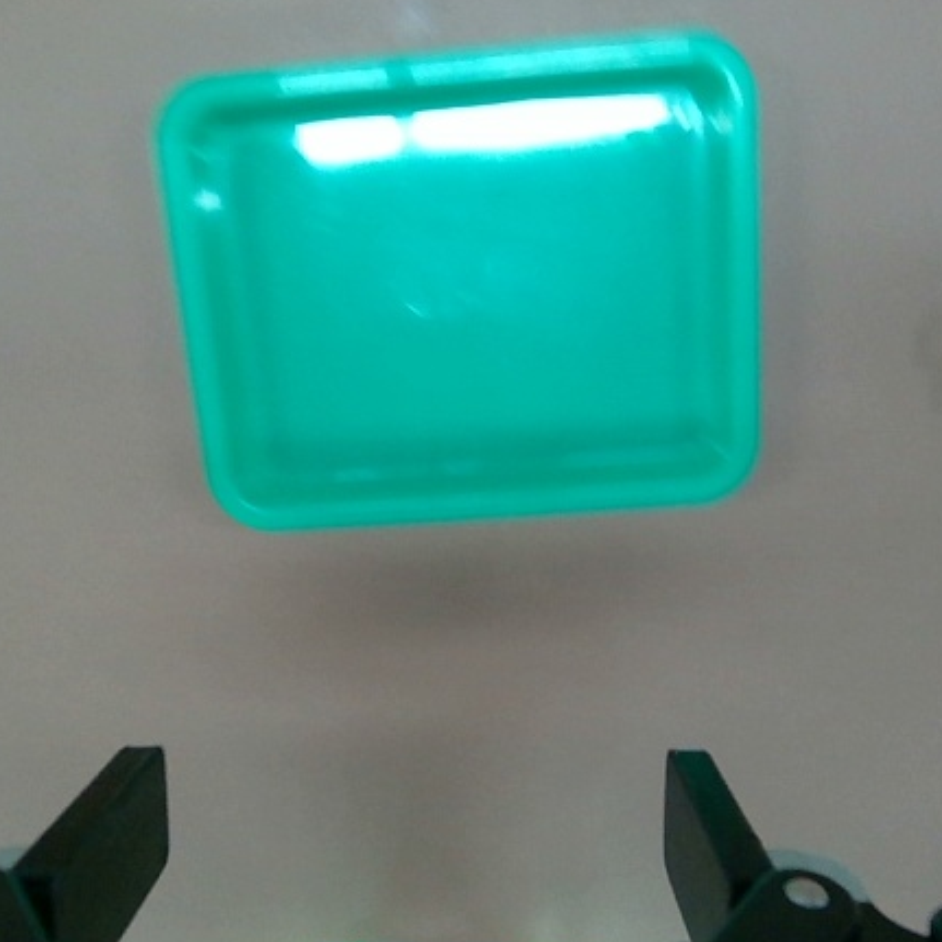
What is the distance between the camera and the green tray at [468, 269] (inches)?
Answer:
20.1 in
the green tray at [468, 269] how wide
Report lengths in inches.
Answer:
13.0 in
